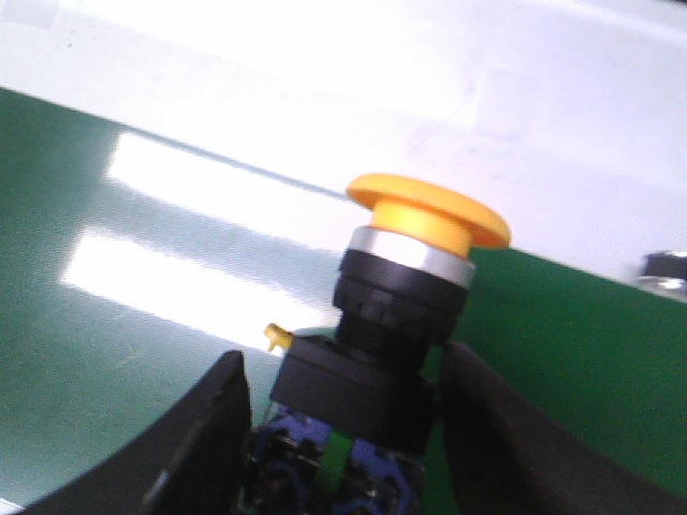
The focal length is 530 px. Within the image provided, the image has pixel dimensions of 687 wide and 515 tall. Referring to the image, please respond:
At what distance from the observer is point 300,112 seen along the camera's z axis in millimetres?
293

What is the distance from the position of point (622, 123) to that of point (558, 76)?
1.71 inches

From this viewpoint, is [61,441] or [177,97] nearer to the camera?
[61,441]

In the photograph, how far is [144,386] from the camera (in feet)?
0.67

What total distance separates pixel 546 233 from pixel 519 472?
0.23 metres

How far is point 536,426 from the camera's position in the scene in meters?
0.08

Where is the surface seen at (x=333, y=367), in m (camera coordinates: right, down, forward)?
(-0.001, 0.023, 0.101)

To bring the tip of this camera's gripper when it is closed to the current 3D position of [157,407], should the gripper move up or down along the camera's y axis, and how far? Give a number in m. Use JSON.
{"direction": "down", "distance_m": 0.029}

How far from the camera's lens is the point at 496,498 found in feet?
0.21

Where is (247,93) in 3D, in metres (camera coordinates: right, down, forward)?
(-0.052, -0.084, 0.294)

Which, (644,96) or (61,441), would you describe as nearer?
(61,441)

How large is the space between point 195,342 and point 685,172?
27.1cm

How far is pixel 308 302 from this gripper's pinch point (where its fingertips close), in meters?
0.10

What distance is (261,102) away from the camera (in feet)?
0.96

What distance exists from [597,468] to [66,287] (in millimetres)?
199

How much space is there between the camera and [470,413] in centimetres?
10.0

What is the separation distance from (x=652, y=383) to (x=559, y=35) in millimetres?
201

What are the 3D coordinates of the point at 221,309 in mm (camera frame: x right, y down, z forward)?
(-47, 25, 209)

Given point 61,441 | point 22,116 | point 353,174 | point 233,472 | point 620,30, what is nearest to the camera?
point 233,472

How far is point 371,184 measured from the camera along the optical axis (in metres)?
0.12

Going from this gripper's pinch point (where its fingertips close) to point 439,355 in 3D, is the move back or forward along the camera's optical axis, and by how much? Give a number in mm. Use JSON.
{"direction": "forward", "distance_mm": 60}

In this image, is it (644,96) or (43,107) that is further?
(644,96)

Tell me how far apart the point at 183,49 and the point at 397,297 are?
24.8 cm

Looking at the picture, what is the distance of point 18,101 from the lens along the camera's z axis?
22.3cm

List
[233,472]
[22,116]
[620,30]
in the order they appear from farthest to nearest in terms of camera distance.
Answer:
1. [620,30]
2. [22,116]
3. [233,472]

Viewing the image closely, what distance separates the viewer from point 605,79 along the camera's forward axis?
0.30 metres

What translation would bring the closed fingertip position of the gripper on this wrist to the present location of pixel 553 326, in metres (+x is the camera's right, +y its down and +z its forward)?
(0.080, 0.000, 0.090)
